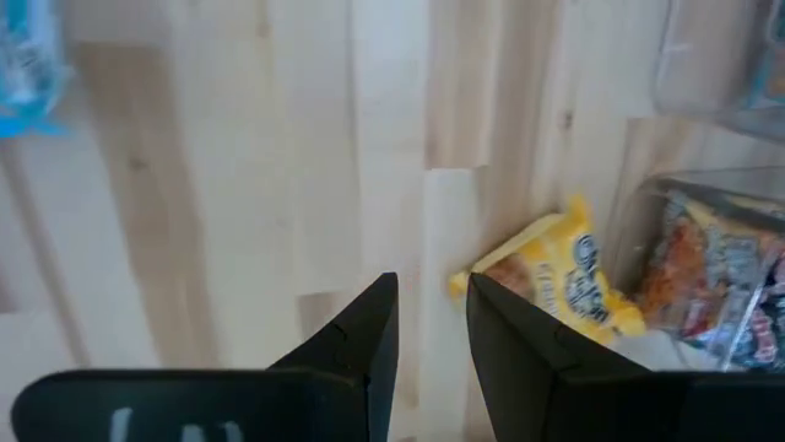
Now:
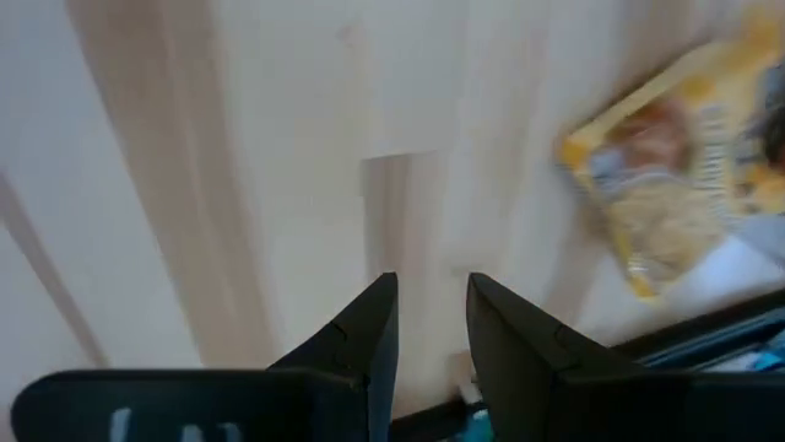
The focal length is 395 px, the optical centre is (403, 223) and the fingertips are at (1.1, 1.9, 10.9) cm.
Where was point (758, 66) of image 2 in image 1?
[571, 236]
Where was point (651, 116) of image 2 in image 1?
[506, 267]
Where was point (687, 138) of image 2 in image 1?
[529, 285]
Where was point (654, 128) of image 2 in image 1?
[506, 276]
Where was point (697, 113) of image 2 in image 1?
[535, 267]
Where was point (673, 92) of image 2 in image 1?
[520, 251]
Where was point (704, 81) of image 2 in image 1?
[539, 244]
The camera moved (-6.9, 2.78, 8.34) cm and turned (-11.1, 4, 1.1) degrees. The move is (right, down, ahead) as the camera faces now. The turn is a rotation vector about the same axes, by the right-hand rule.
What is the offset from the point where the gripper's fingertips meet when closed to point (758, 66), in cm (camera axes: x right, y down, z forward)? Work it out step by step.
Match in image 1: (571, 236)
Lens distortion: small
With the camera's turn undone = (571, 236) rotated by (11.1, -4, -1.1) degrees = (541, 157)
Disparity in x = 541 - 758 = -217 px
Pixels from centre = 541 - 403 = 138 px
Depth = (focal length * move right - pixels from centre * move ahead) / disparity = (395 * (-6.9) - 138 * 8.34) / (-217) = (-2725.5 - 1150.92) / (-217) = -3876.42 / (-217) = 17.9 cm
Right of the camera ≈ 16.3 cm
Down from the camera ≈ -7.2 cm
Offset = (right, down, depth) - fingertips = (16.3, -7.2, 17.9) - (1.1, 1.9, 10.9) = (15.2, -9.1, 7.0) cm
If I closed now, would that point be between the fingertips? no
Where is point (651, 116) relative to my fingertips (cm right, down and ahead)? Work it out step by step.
Match in image 1: (506, 267)
Lens distortion: small
With the camera's turn undone = (506, 267) rotated by (11.1, -4, -1.1) degrees = (477, 188)
Disparity in x = 477 - 651 = -174 px
Pixels from centre = 477 - 403 = 74 px
Depth = (focal length * move right - pixels from centre * move ahead) / disparity = (395 * (-6.9) - 74 * 8.34) / (-174) = (-2725.5 - 617.16) / (-174) = -3342.66 / (-174) = 19.2 cm
Right of the camera ≈ 12.2 cm
Down from the camera ≈ -5.3 cm
Offset = (right, down, depth) - fingertips = (12.2, -5.3, 19.2) - (1.1, 1.9, 10.9) = (11.1, -7.2, 8.3) cm
If I closed now, would that point be between the fingertips? no
